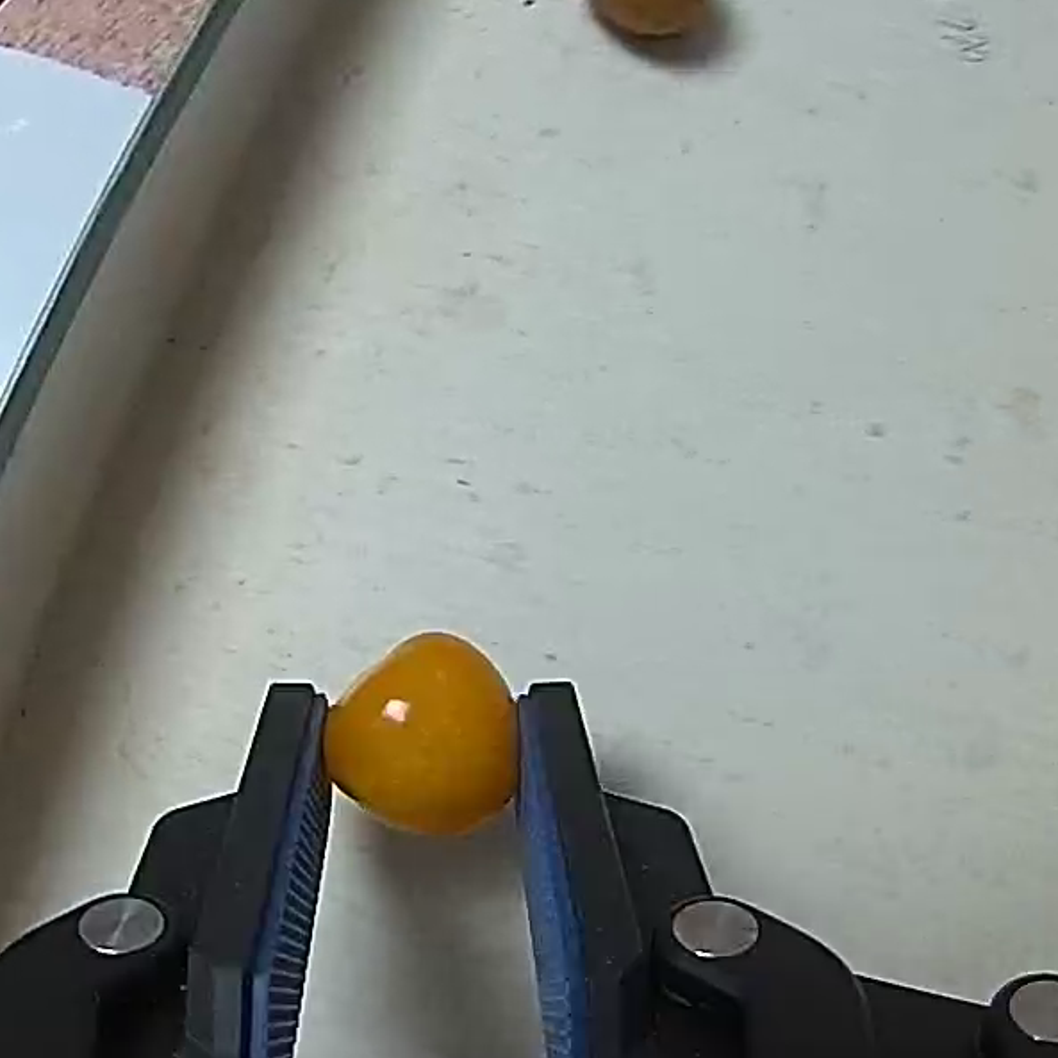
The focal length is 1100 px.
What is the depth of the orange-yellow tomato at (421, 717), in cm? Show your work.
Physical size ≈ 2.2 cm
Edges: (421, 634), (421, 835)
Size in pixels = 835 - 634 = 201 px
Distance from the camera = focal length * physical size / size in pixels = 1100 * 2.2 / 201 = 12.0 cm
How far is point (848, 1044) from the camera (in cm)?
6.4
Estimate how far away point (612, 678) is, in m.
0.15
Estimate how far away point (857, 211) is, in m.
0.17
